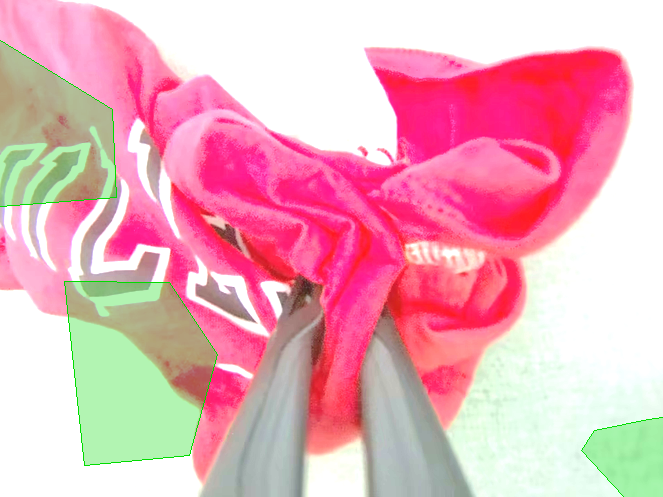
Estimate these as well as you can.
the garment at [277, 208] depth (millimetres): 93
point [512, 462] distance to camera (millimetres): 122
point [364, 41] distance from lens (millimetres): 131
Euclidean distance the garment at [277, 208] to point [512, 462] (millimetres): 125
